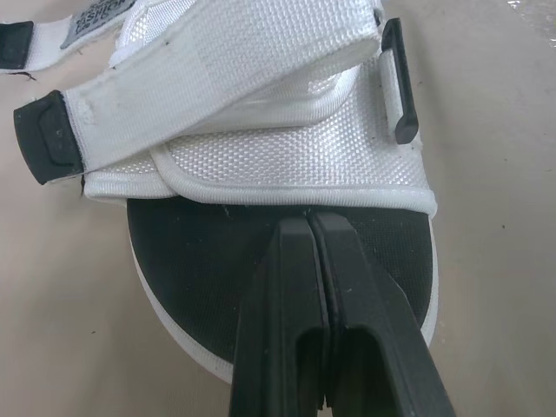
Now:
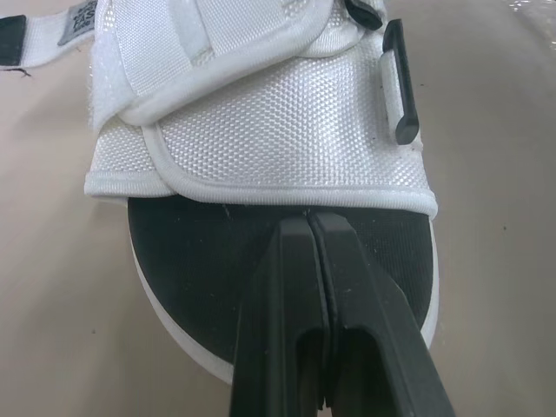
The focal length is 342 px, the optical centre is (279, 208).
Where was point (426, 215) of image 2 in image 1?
[426, 214]
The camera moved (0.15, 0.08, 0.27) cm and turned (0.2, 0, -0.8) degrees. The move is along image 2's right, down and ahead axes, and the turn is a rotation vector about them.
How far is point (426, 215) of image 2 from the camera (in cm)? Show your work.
Match in image 1: (426, 214)
Lens distortion: small
With the camera's turn undone = (426, 214) rotated by (-0.2, 0, 0.8) degrees = (426, 217)
Disparity in y = 217 - 215 = 2 px, too small to triangulate
Depth ≈ 9.8 cm
